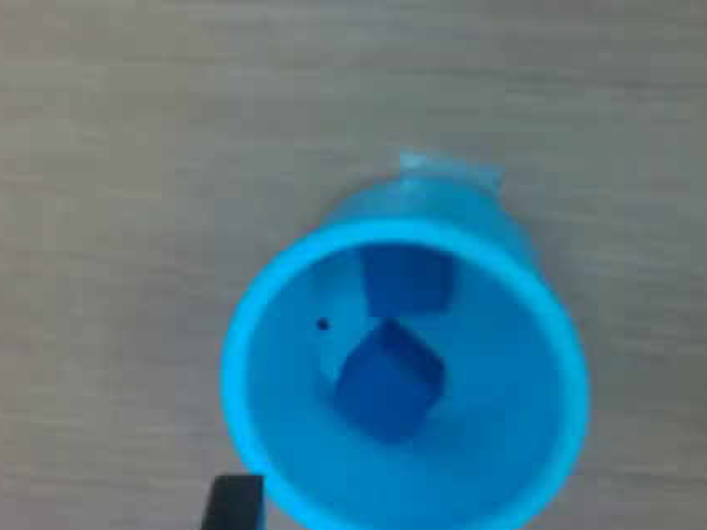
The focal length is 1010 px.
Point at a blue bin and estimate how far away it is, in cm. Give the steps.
Pixel: (246, 383)
Edges: (223, 346), (580, 346)
Size in pixels = 580 - 223 = 357 px
Actual size ≈ 9.7 cm
Depth = focal length * actual size / size in pixels = 1010 * 9.7 / 357 = 27.4 cm
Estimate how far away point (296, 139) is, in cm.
33.8
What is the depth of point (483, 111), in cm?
32.7
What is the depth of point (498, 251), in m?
0.260
